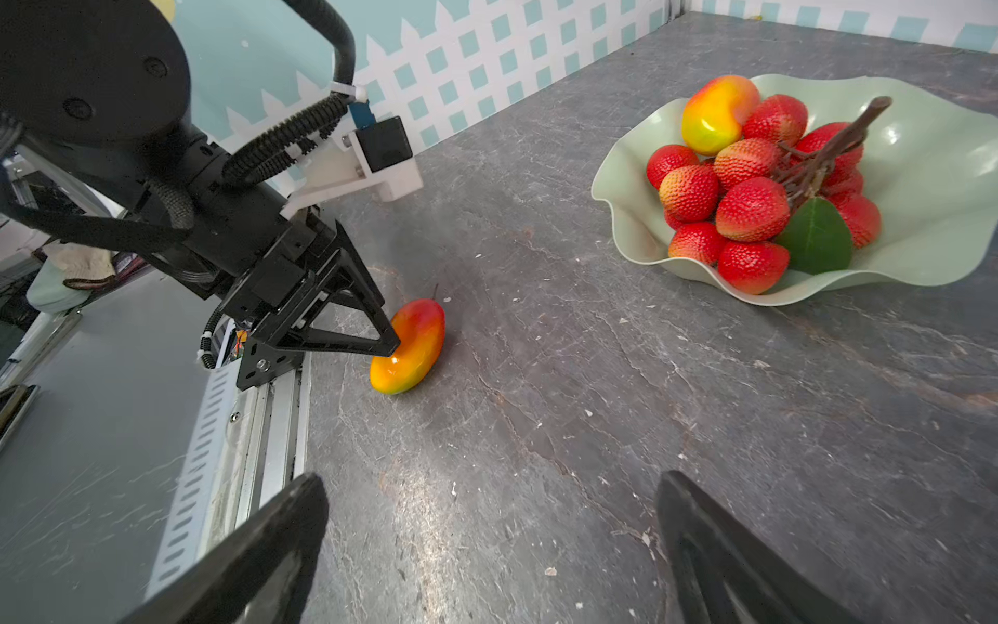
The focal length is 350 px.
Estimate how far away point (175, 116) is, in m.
0.135
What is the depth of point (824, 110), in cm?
27.8
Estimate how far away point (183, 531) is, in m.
0.281
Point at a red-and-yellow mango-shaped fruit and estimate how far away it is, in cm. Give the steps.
Location: (722, 105)
Edges: (691, 98), (741, 126)
Size in the image = √((741 - 691)² + (126 - 98)²) = 57 px
Real size ≈ 4.3 cm
Depth = focal length × real size / size in the image = 350 × 4.3 / 57 = 26.4 cm
